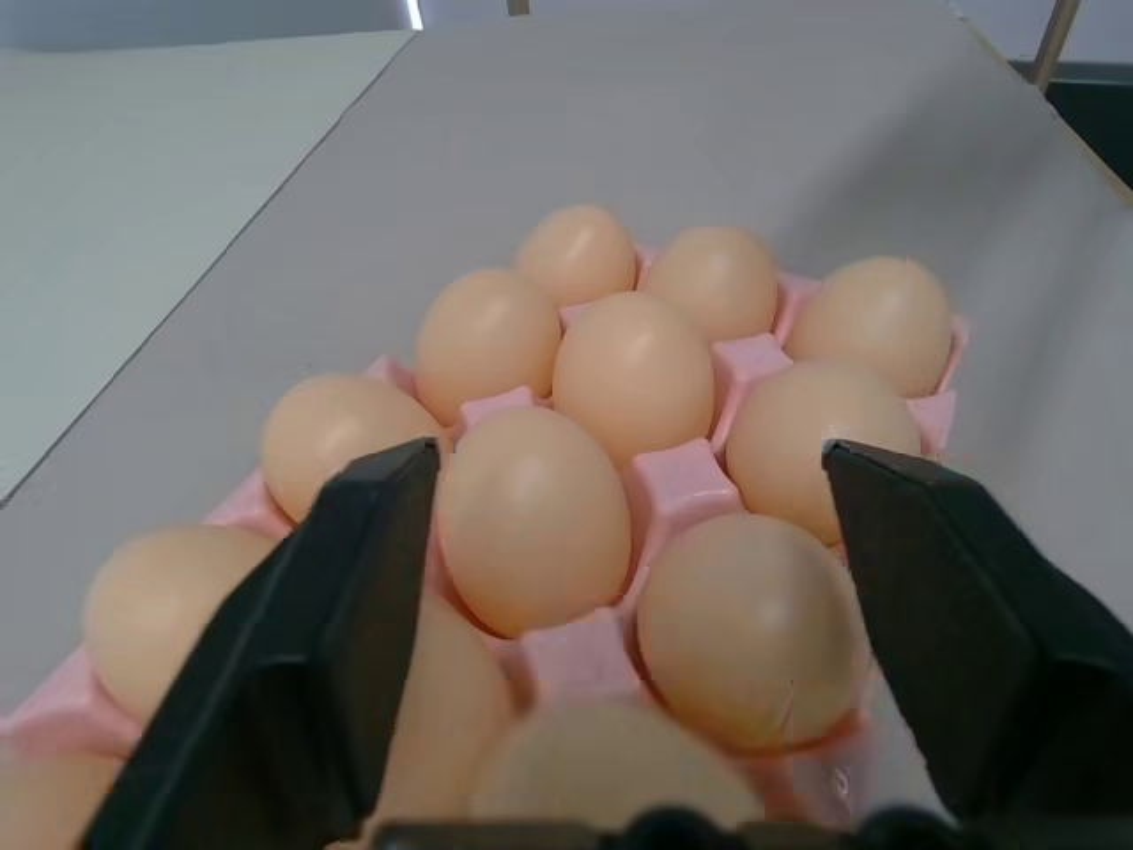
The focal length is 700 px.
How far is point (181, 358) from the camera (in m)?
0.253
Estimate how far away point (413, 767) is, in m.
0.099
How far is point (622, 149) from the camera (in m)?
0.343
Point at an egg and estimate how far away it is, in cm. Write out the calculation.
Position in the image: (878, 314)
Edges: (813, 295), (950, 343)
Span in the image = √((950 - 813)² + (343 - 295)²) = 145 px
Actual span ≈ 3.5 cm
Distance = focal length × actual span / span in the image = 700 × 3.5 / 145 = 16.9 cm
